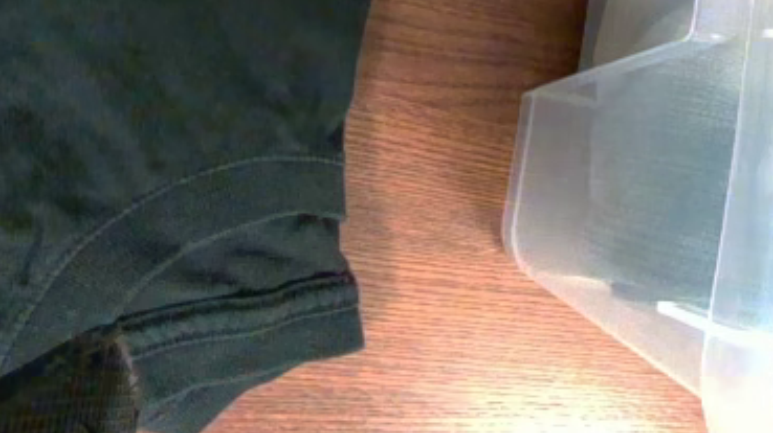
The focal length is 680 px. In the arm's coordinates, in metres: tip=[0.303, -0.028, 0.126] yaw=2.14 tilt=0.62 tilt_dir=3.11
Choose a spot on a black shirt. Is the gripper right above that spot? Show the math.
Black shirt: pixel (28, 139)
Where the gripper would land: (322, 244)
Error right in the image ≈ -0.076 m
Error up in the image ≈ 0.032 m
Image right, in the arm's axes = (cos(yaw), sin(yaw)) = (cos(2.14), sin(2.14)) = (-0.539, 0.842)
Image up, in the arm's axes = (-sin(yaw), cos(yaw)) = (-0.842, -0.539)
Move = error right × image right + error up × image up = -0.076 × (-0.539, 0.842) + 0.032 × (-0.842, -0.539) = (0.014, -0.081) m
New position = tip + move = (0.303, -0.028) + (0.014, -0.081) = (0.317, -0.109) m
Length of the move = √(0.014² + (-0.081)²) = 0.082 m
Lined up (within 0.02 m)? 0.082 ≥ 0.02, so no
